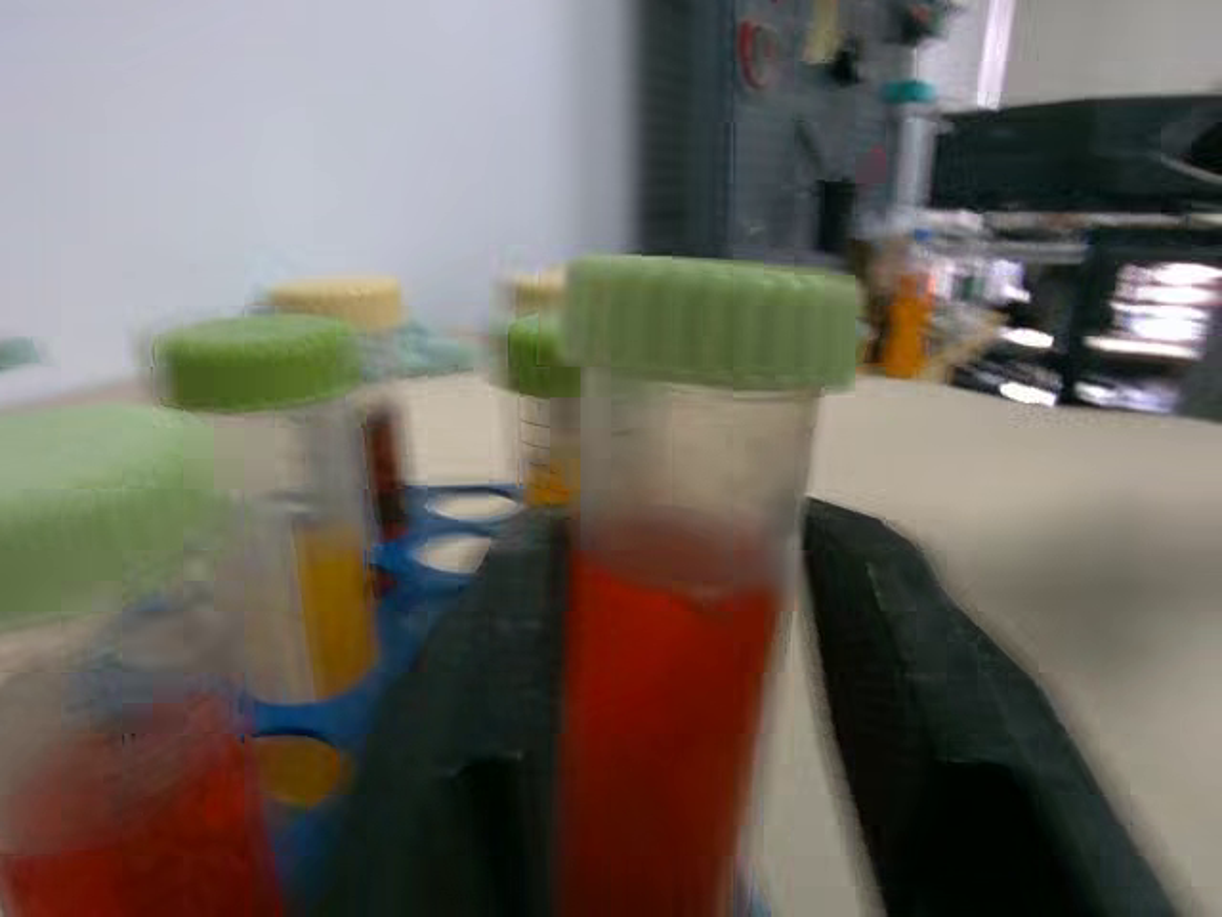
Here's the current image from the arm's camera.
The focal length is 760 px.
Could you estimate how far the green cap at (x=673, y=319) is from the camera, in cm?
about 7.6 centimeters

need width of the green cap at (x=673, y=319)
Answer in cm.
about 1.2 centimeters

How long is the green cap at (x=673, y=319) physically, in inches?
about 1.3 inches

